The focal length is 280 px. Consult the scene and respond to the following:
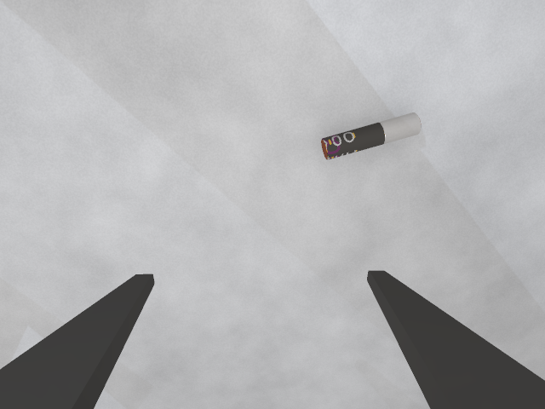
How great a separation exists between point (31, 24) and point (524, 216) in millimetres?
257

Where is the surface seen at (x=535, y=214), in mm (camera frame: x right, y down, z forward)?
(150, 6, 162)

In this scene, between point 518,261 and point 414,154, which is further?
point 518,261

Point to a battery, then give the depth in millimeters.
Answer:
(370, 135), 129 millimeters

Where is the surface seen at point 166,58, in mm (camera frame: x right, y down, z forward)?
(-45, -62, 121)

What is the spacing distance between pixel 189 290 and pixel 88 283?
0.186 ft

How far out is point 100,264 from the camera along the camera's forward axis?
0.16 metres

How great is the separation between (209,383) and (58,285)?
0.12m

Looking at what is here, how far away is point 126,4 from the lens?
0.372ft

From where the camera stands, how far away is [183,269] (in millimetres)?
163

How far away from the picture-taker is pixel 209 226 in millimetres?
153

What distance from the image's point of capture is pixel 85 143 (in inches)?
5.24

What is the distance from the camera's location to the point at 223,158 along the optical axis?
14.0cm

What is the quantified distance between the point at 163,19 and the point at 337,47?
2.90 inches

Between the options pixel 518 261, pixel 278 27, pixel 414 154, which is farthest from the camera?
pixel 518 261

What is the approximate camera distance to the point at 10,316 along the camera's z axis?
0.553ft

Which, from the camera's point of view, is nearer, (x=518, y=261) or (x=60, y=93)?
(x=60, y=93)

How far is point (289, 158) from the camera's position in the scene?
14.1 centimetres
